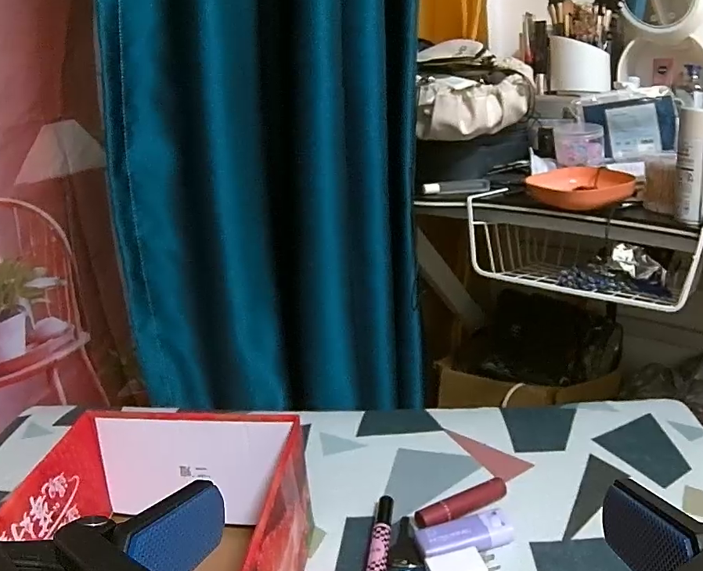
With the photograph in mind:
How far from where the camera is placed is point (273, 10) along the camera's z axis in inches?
27.40

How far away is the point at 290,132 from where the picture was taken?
0.74m

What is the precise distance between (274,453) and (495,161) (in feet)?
2.19

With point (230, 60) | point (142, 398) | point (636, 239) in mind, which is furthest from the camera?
point (142, 398)

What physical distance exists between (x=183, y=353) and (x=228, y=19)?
453 millimetres

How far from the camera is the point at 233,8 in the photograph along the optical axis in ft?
2.09

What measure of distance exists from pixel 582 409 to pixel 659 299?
18.8 cm

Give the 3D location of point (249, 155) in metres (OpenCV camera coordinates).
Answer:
(-0.127, -0.161, 0.707)

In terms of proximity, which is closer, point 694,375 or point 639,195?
point 639,195

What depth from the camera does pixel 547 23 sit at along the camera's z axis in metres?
1.08

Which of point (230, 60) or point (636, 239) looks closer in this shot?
point (230, 60)

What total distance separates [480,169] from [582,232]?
0.782 feet

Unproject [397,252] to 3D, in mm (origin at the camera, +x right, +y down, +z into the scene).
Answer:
(70, -52, 909)

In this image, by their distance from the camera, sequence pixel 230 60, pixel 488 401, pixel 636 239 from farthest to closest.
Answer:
1. pixel 488 401
2. pixel 636 239
3. pixel 230 60

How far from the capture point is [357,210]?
83.8cm

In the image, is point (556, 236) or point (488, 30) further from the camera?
point (488, 30)

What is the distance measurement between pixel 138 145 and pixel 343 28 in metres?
0.31

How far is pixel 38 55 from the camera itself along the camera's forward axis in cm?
106.4

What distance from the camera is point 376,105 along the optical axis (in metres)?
0.80

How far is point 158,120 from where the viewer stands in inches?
26.88

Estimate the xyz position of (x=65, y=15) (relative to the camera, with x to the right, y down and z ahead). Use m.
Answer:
(-0.640, -0.605, 1.088)

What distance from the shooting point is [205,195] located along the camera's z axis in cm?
70.8

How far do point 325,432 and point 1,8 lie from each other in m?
1.07
